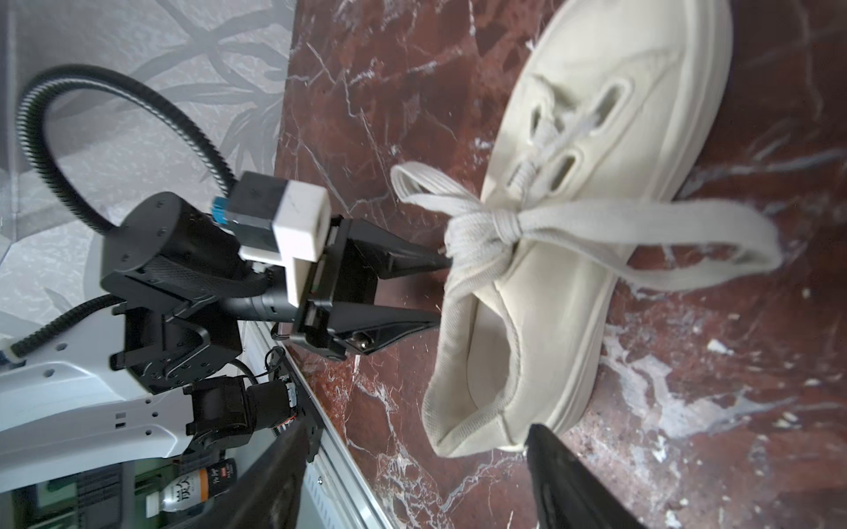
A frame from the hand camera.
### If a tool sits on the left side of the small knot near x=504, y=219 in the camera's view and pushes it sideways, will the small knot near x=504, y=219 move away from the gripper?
yes

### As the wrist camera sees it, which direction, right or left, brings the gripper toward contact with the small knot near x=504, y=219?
right

